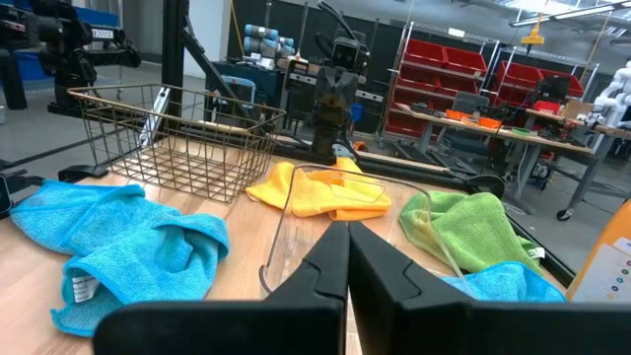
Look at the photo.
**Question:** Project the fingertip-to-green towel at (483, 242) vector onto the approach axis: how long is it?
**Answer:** 29.3 cm

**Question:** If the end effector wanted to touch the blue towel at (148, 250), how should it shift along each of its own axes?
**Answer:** Left 16.5 cm; down 10.7 cm; forward 15.2 cm

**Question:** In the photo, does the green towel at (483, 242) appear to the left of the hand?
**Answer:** Nope

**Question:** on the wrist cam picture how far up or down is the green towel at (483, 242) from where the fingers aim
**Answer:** Down 18.5 cm

